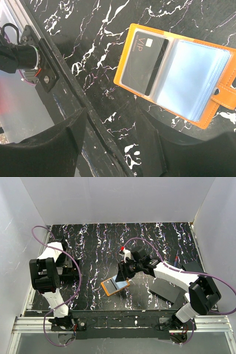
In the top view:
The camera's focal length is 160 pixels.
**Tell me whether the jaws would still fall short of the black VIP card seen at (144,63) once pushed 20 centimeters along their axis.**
no

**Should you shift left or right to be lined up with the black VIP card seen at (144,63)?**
right

